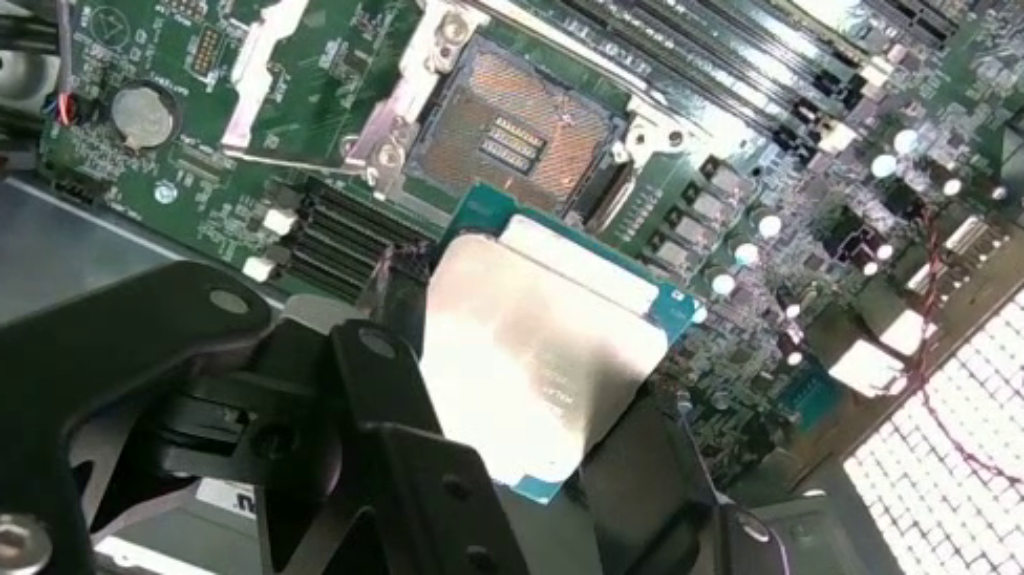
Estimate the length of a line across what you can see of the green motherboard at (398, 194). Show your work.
Real size ≈ 32.0 cm
Opposite edges: (72, 194), (993, 194)
Size in pixels = 993 - 72 = 921 px
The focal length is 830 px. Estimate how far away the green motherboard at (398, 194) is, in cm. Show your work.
Depth = focal length * real size / size in pixels = 830 * 32.0 / 921 = 28.8 cm
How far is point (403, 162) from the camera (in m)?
0.28
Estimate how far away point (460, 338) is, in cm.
14.4
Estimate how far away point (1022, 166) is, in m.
0.28
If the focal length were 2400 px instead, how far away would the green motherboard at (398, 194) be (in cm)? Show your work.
Depth = focal length * real size / size in pixels = 2400 * 32.0 / 921 = 83.4 cm
